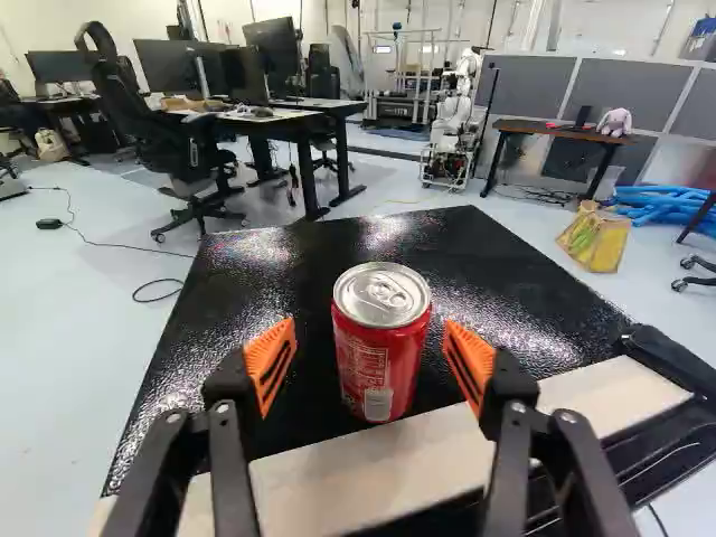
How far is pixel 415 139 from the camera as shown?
466.0 centimetres

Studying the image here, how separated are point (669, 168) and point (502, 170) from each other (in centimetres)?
144.9

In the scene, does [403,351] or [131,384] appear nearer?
[403,351]

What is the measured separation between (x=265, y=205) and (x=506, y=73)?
2.63m

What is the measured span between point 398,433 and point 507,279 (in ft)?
0.76

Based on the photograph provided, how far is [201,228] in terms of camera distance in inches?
75.76

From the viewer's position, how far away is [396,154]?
3.92m

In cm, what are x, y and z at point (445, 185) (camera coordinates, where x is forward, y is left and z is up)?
(268.2, -77.6, 96.2)

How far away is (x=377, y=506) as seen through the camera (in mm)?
154

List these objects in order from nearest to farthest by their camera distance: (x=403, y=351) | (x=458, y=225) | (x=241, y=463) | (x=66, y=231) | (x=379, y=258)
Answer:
(x=241, y=463)
(x=403, y=351)
(x=379, y=258)
(x=458, y=225)
(x=66, y=231)

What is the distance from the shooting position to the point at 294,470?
0.17 meters

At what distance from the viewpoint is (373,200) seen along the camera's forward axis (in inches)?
101.58

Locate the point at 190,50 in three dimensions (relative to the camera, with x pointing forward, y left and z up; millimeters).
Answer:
(1933, 1326, 1718)

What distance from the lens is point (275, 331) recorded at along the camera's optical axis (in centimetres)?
17.0

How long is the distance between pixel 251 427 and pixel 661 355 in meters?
0.33

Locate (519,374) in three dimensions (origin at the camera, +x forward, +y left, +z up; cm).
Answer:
(12.8, -7.3, -4.5)

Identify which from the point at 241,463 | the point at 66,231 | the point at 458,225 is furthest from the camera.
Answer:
the point at 66,231

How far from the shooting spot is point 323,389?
21.3 centimetres

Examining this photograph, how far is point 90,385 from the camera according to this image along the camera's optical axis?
1034 mm

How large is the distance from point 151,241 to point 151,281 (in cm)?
55.6

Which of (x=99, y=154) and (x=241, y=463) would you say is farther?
(x=99, y=154)

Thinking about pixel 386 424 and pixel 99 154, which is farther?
pixel 99 154

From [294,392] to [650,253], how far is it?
108.38 inches
